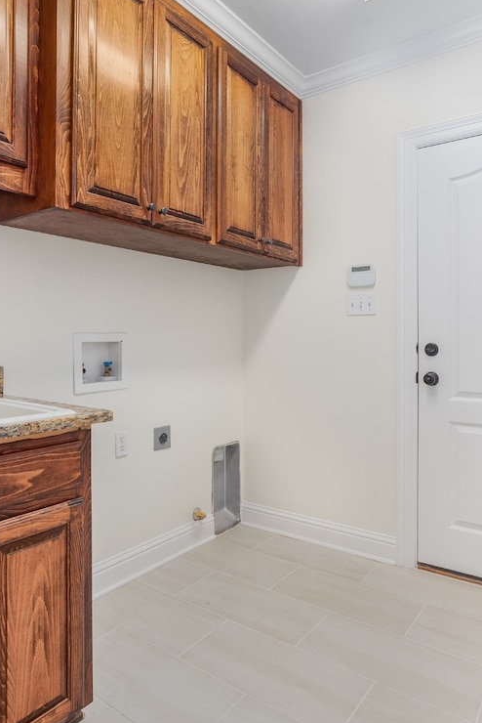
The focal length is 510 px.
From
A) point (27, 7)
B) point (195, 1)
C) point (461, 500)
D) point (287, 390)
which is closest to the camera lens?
point (27, 7)

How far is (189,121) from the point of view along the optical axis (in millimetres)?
2003

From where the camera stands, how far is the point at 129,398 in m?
2.30

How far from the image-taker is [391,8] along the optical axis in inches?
83.7

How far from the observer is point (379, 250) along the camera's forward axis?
8.36 ft

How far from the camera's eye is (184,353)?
262 cm

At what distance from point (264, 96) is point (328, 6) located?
475 mm

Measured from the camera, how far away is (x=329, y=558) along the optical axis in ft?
8.53

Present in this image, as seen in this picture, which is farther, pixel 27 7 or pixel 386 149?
pixel 386 149

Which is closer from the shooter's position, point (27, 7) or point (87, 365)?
point (27, 7)

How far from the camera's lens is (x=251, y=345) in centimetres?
302

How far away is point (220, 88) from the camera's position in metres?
2.15

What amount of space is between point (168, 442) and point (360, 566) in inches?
43.8

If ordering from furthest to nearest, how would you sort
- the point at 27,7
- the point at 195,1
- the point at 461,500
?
1. the point at 461,500
2. the point at 195,1
3. the point at 27,7

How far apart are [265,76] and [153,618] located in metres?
2.49

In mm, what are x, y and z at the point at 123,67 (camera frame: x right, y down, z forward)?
(-404, -1008, 1709)

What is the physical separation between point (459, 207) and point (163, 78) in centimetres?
141

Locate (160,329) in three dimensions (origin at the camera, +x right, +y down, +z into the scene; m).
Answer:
(-0.39, -0.16, 2.46)

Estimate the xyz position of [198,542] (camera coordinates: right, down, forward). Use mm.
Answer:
(-225, 953, 2698)

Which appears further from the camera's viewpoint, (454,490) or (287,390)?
(287,390)

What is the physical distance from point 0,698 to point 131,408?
4.09 ft

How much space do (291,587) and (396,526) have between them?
0.62 m

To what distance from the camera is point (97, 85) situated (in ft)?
5.30
